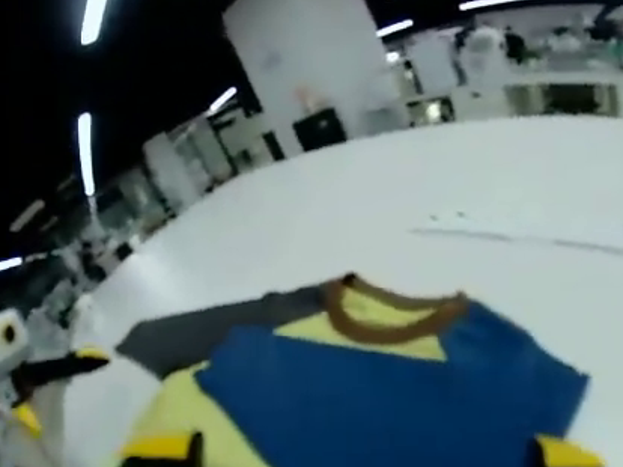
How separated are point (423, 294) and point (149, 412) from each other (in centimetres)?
31.3

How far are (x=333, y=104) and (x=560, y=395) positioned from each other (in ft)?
8.955

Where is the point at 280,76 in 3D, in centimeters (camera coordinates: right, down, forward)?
(-32.9, -147.3, 268.1)

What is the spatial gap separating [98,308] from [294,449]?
3.373 ft

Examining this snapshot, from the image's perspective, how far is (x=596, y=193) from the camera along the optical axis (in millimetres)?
264

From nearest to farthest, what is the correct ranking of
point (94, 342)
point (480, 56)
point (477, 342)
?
point (477, 342), point (94, 342), point (480, 56)

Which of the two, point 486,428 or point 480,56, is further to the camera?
point 480,56

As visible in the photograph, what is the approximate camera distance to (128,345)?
47.1cm

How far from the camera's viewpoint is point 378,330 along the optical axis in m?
0.238

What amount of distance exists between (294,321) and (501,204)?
10.98 inches

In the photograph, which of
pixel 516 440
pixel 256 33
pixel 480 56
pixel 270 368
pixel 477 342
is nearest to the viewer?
pixel 516 440

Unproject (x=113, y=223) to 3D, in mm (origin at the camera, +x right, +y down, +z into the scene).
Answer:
(-3367, -318, 4616)

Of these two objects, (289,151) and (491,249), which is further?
(289,151)

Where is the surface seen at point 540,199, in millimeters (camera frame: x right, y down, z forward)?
(268, -53, 304)

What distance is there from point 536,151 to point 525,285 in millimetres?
372

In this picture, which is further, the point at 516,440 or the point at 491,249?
the point at 491,249

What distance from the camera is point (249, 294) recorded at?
411 millimetres

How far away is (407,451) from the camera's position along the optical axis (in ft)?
0.455

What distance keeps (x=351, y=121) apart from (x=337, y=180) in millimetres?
2076

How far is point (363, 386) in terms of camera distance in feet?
0.645

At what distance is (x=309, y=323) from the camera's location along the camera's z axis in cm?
29.1

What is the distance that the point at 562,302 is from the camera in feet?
0.575

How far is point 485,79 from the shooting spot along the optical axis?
178.6cm
